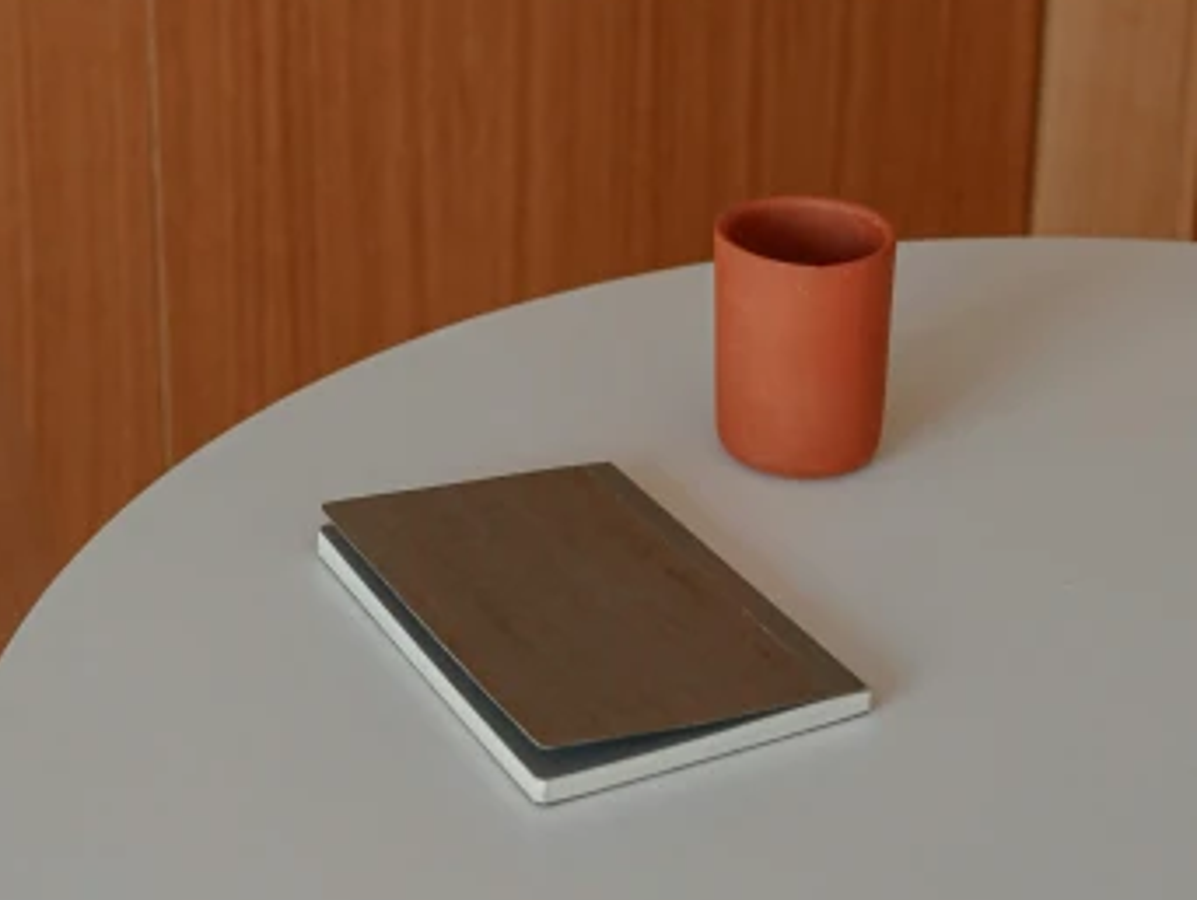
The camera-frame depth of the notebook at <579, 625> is 58.6 in.
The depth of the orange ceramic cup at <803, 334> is 62.5 in.
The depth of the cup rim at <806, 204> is 64.9 in.
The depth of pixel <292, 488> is 63.6 in.
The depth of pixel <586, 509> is 61.9 in.
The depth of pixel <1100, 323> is 69.2 in.
